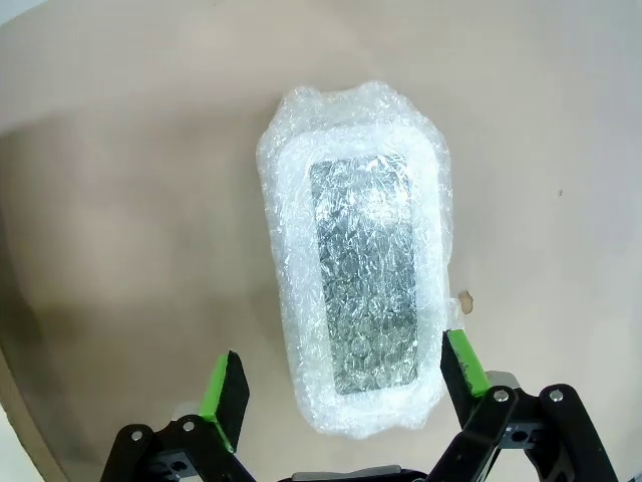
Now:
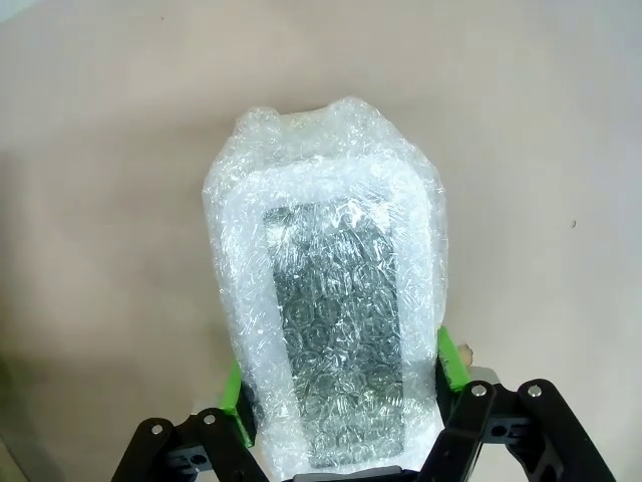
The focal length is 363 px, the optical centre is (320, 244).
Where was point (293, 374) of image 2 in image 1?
[327, 300]
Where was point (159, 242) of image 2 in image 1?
[207, 198]
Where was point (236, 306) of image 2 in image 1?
[284, 240]
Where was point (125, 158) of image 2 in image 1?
[180, 126]
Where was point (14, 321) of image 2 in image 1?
[54, 276]
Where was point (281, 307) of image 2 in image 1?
[321, 241]
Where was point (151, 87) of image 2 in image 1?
[205, 68]
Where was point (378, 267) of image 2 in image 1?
[398, 210]
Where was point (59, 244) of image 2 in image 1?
[110, 201]
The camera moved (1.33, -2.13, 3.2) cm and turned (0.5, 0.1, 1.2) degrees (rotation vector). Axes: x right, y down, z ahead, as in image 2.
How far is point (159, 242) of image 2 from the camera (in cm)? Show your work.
In image 1: (207, 198)
Lens distortion: too large to triangulate
Depth ≈ 16.3 cm
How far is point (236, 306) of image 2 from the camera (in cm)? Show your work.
In image 1: (284, 240)
Lens distortion: small
With the camera's turn undone = (284, 240) rotated by (-0.5, -0.1, -1.2) degrees = (283, 244)
Parallax in y = 244 - 306 = -62 px
Pixels from centre = 244 - 244 = 0 px
Depth = (focal length * move down - pixels from centre * move ahead) / parallax = (363 * (-2.13) - 0 * 3.2) / (-62) = (-773.19 - 0) / (-62) = -773.19 / (-62) = 12.5 cm
